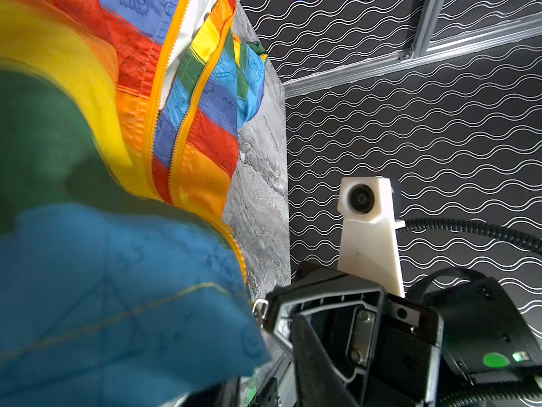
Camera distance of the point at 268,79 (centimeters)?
Roughly 58.0 cm.

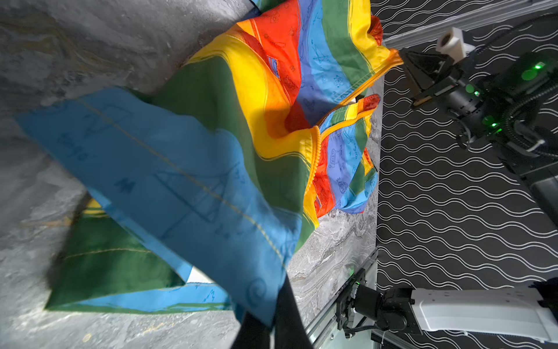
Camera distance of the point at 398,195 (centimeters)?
Roughly 70.8 cm.

